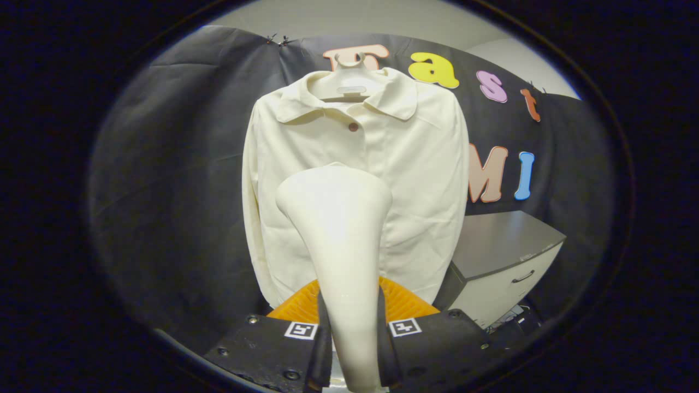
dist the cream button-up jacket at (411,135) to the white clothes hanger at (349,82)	6.1in
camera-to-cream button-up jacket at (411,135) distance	9.6in
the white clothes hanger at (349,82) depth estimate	9.5in
